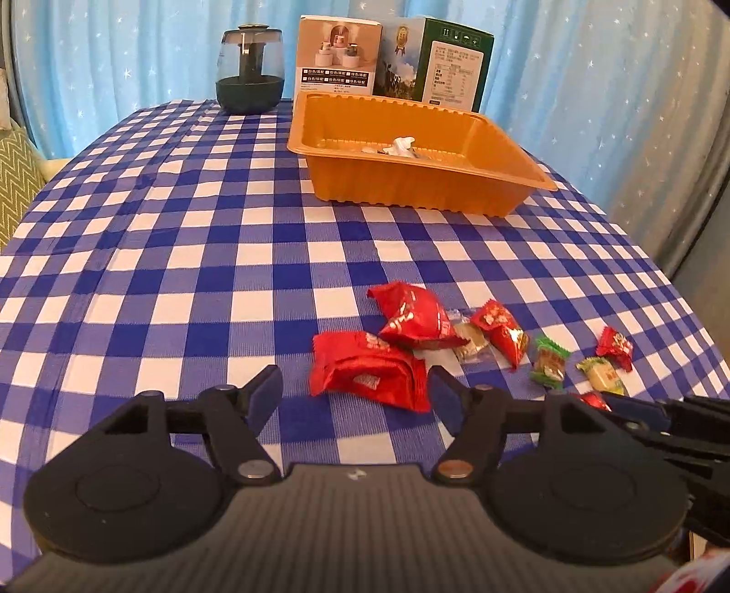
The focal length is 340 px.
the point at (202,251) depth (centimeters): 24.9
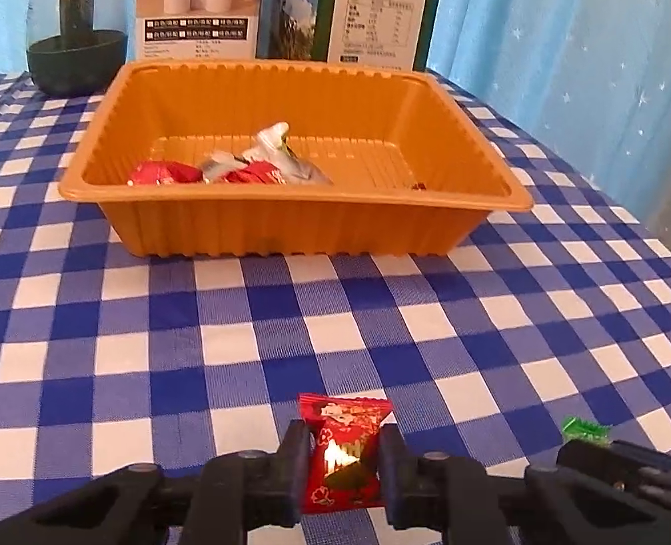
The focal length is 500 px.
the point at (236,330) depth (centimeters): 25.5
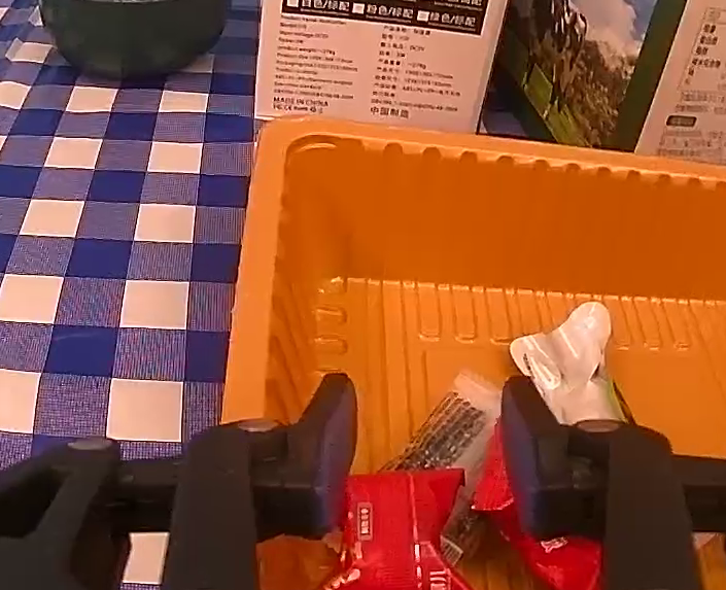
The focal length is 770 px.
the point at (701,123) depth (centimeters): 36.3
